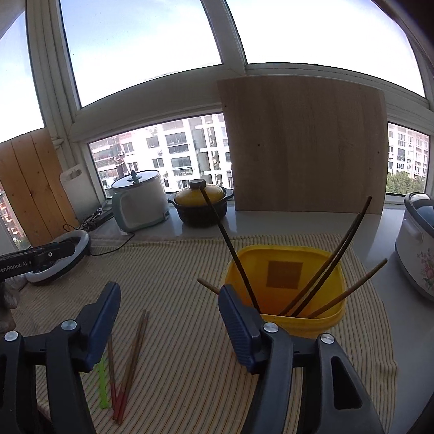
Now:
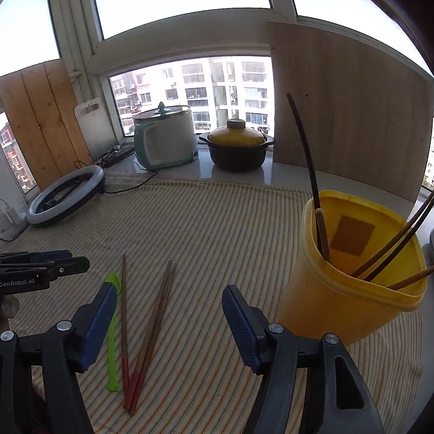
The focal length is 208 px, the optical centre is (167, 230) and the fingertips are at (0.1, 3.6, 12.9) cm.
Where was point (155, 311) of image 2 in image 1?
[133, 348]
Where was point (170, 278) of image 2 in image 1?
[144, 323]
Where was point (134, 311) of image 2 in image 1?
[118, 349]
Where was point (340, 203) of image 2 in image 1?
[265, 252]
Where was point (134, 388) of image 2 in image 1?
[120, 403]
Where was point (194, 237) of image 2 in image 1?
[164, 289]
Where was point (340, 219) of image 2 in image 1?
[268, 264]
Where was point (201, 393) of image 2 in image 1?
[171, 405]
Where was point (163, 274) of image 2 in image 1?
[138, 321]
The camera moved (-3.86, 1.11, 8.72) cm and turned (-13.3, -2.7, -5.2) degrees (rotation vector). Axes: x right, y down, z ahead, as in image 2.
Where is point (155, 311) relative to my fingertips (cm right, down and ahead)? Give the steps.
Match in image 1: (133, 348)
Lens distortion: too large to triangulate
Estimated depth ≈ 25.2 cm
Right of the camera ≈ -1.5 cm
Down from the camera ≈ 10.3 cm
From the fingertips = (right, down, depth) − fingertips = (-1.5, 10.3, 25.2) − (0.1, 3.6, 12.9) = (-1.6, 6.7, 12.3) cm
Between the fingers? no
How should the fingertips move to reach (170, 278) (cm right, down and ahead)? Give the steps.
Match in image 1: (144, 323)
Lens distortion: too large to triangulate
Estimated depth ≈ 28.8 cm
Right of the camera ≈ 0.4 cm
Down from the camera ≈ 6.8 cm
From the fingertips = (right, down, depth) − fingertips = (0.4, 6.8, 28.8) − (0.1, 3.6, 12.9) = (0.3, 3.2, 15.9) cm
Between the fingers? no
